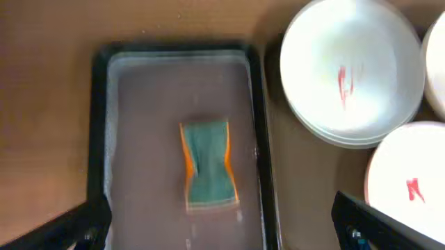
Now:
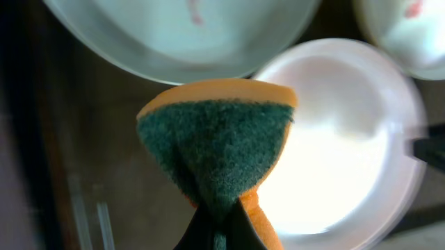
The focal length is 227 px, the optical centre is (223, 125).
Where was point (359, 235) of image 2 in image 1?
out of view
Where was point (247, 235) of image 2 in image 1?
on the gripper
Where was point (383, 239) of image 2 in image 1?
out of view
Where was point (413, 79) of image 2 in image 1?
out of view
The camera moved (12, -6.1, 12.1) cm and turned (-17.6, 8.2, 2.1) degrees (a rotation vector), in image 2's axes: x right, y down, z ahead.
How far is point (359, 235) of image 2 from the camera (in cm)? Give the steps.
In image 1: out of view, so can't triangulate
Depth ≈ 21.3 cm
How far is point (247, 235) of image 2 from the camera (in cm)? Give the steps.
In image 1: it moves with the camera, so can't triangulate
Depth ≈ 6.1 cm
